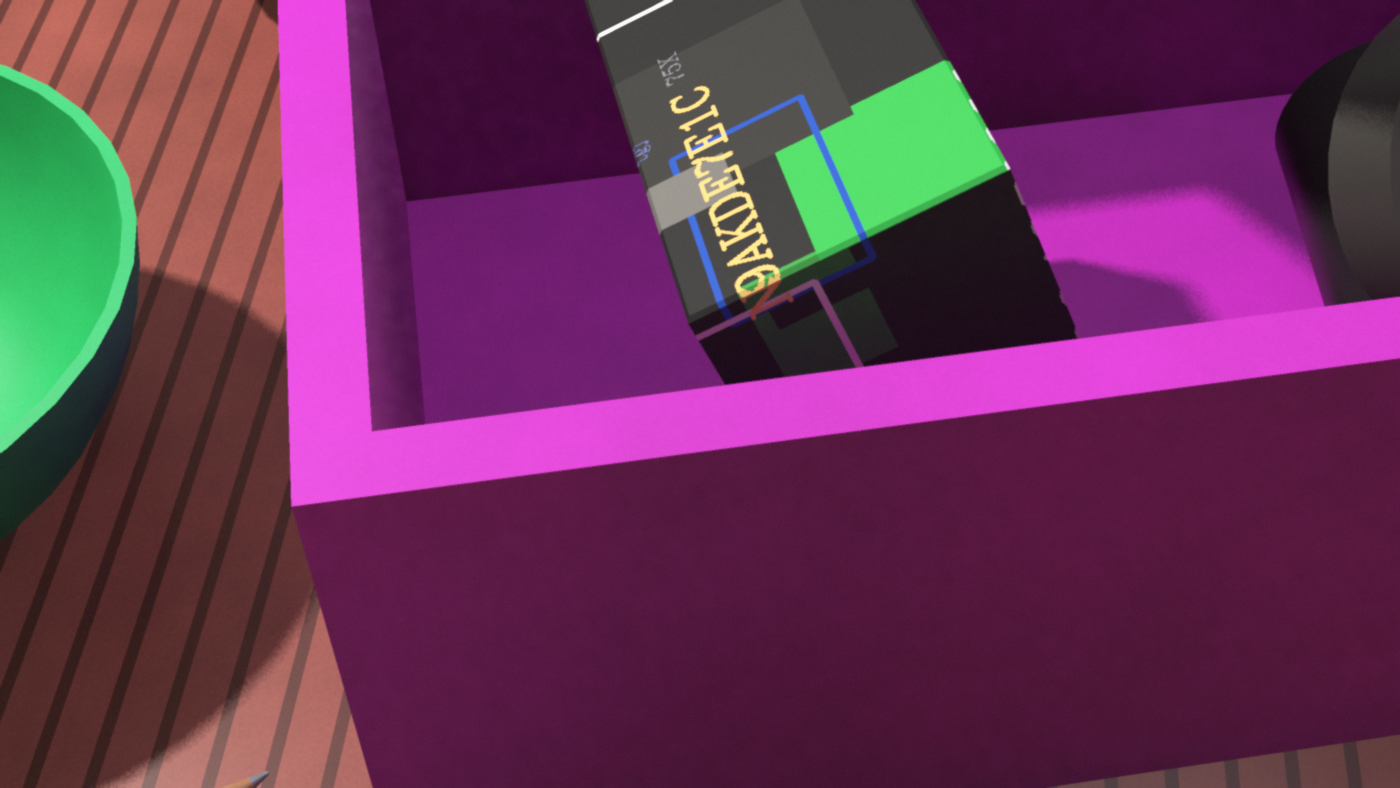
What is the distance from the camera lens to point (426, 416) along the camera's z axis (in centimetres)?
46.1

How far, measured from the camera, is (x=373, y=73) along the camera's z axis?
1.431 feet

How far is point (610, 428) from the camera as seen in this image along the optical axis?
1.002 feet

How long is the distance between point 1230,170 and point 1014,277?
7.34 inches

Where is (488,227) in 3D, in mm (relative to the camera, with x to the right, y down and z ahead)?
(-53, -42, 501)

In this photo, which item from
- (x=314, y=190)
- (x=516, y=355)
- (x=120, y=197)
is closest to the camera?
(x=314, y=190)

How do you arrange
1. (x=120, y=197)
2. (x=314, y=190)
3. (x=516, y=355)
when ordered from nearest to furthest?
(x=314, y=190) < (x=120, y=197) < (x=516, y=355)

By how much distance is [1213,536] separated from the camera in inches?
13.40

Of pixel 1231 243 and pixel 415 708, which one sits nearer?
pixel 415 708

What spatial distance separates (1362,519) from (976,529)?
0.230 feet

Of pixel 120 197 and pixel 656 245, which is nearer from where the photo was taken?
pixel 120 197

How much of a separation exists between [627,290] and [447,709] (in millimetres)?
164

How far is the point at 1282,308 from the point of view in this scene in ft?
1.567

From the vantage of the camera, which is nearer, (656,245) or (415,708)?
(415,708)

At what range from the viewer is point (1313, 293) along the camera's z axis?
480 mm

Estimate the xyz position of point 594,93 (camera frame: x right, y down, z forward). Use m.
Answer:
(-0.026, -0.074, 0.491)

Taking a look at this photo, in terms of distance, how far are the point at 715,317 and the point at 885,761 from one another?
0.325ft

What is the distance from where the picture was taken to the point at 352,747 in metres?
0.408

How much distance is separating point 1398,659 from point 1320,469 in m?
0.071

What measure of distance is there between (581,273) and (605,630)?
6.75 inches

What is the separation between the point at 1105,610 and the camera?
1.157 ft

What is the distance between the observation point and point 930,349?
1.154 ft

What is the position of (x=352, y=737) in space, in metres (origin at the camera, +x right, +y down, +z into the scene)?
(-0.071, 0.070, 0.409)
